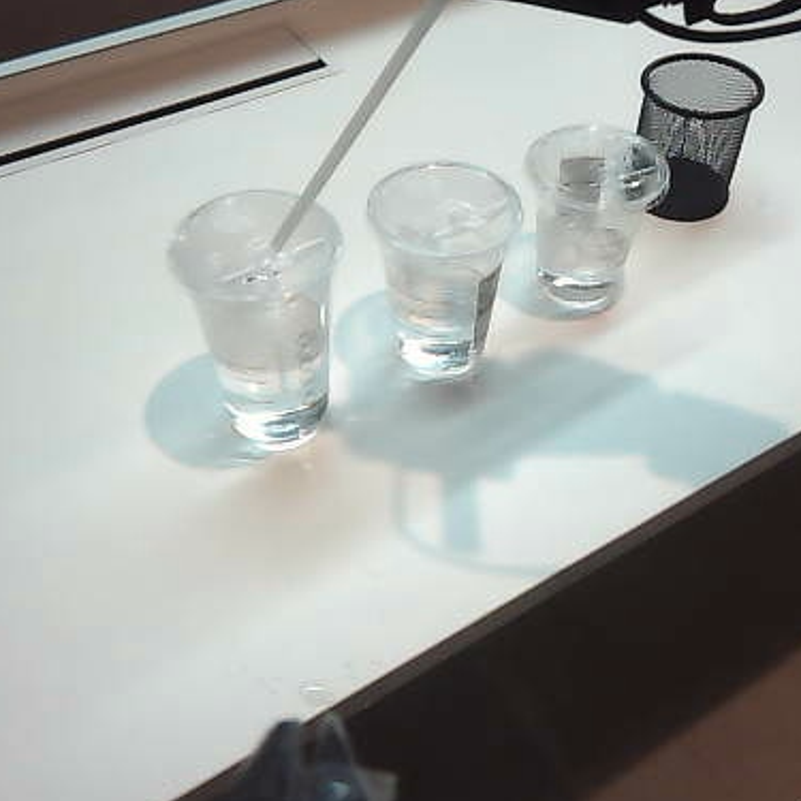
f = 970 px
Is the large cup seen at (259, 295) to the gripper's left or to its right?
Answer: left
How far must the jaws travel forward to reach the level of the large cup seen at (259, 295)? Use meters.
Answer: 0.406m
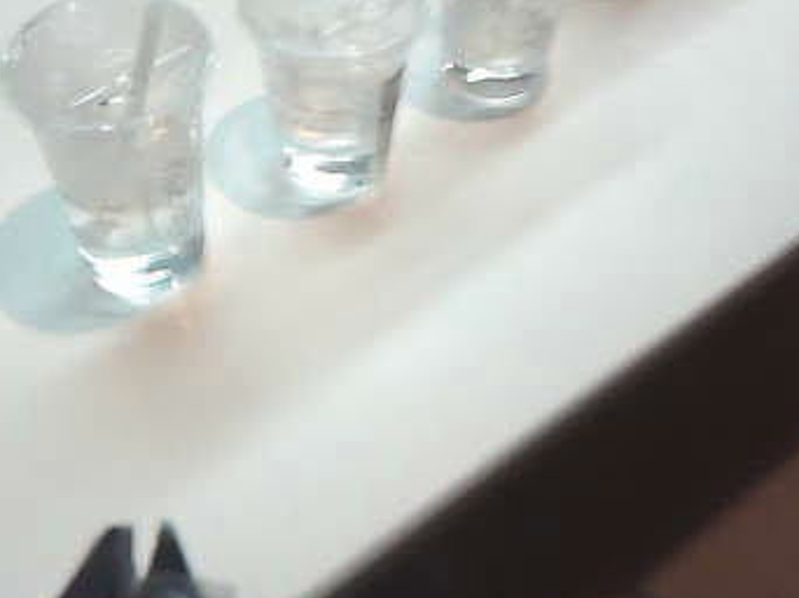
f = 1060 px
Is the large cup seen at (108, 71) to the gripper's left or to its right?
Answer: left
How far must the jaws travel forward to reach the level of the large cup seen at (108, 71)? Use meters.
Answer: 0.366m
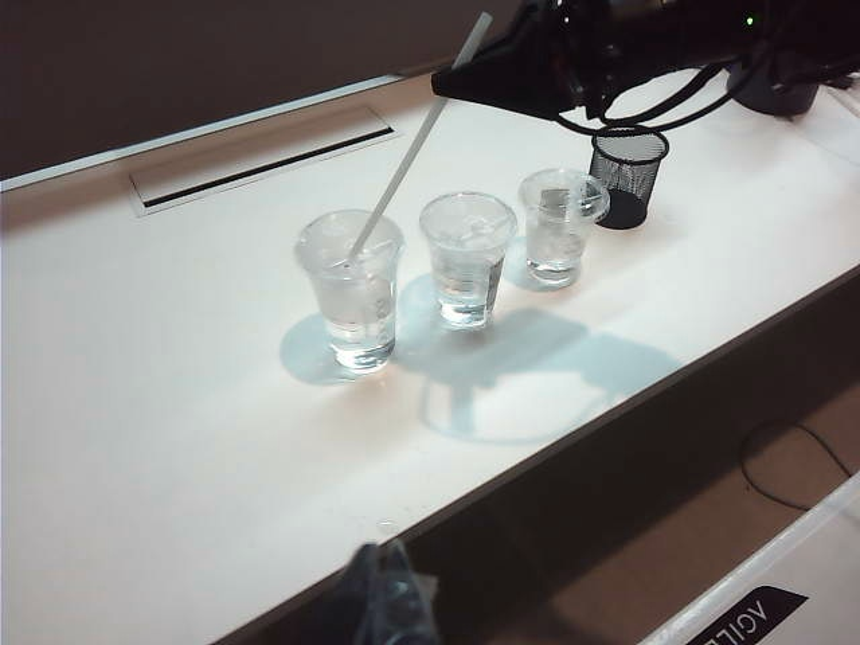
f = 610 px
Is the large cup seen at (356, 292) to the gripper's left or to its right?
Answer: left
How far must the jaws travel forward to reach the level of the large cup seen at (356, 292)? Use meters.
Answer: 0.411m
